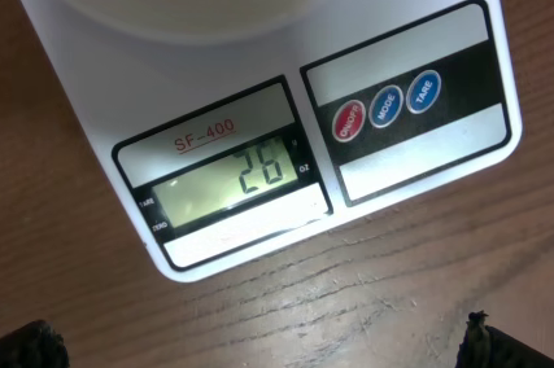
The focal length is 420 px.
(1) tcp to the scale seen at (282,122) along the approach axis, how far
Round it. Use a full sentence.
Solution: Moving straight along its axis, the tool tip reaches the level of the scale seen at (282,122) after 8 centimetres.
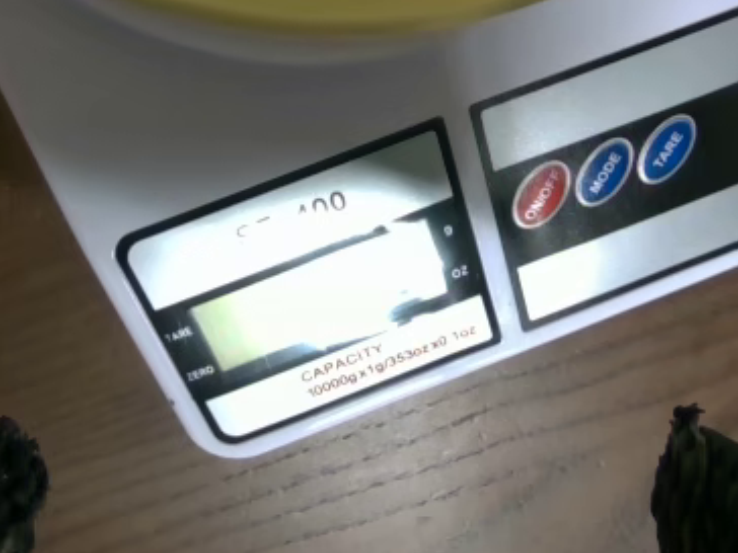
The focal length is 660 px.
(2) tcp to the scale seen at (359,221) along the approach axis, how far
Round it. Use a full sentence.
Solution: Moving straight along its axis, the tool tip reaches the level of the scale seen at (359,221) after 5 centimetres.
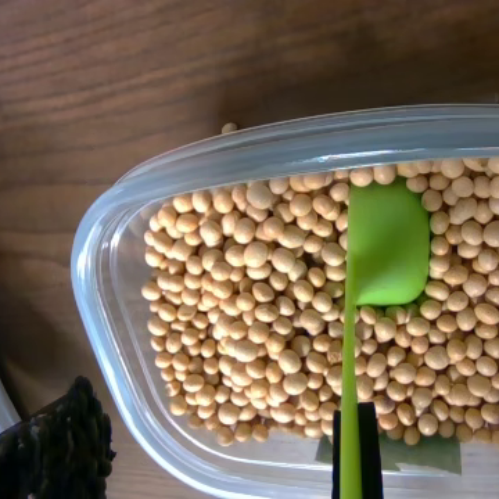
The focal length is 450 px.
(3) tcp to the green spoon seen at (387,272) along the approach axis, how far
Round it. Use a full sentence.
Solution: Moving straight along its axis, the tool tip reaches the level of the green spoon seen at (387,272) after 5 centimetres.
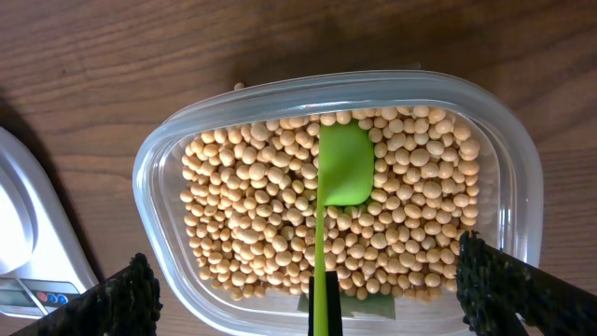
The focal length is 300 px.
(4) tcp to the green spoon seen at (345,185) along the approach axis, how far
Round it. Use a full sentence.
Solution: Moving straight along its axis, the tool tip reaches the level of the green spoon seen at (345,185) after 5 centimetres.
